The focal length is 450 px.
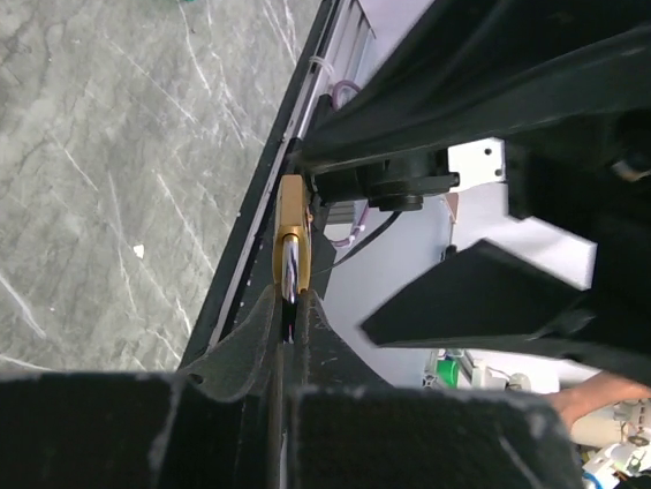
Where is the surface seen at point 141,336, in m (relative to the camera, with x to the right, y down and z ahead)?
(-0.127, 0.063, 0.307)

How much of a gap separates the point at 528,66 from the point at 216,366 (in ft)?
0.36

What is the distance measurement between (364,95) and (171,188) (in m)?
0.23

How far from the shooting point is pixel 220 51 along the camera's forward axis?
387 mm

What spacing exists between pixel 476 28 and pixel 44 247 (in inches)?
9.74

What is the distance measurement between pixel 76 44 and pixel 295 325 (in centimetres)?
26.5

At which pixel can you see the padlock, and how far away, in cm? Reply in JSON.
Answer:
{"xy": [292, 247], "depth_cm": 13.9}

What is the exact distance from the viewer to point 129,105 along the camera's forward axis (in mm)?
306

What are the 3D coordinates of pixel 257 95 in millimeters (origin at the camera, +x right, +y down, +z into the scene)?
(-65, -143, 429)

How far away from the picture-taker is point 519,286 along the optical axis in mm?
185

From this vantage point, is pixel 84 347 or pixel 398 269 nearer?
pixel 84 347

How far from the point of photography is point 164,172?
1.081 ft

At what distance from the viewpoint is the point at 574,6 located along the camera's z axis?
0.12 m

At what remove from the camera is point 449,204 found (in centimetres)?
99.7

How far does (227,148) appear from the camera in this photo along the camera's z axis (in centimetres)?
39.1

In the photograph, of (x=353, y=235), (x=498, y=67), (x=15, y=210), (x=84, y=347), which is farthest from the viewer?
(x=353, y=235)

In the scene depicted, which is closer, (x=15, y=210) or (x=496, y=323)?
(x=496, y=323)

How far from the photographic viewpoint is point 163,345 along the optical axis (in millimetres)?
323
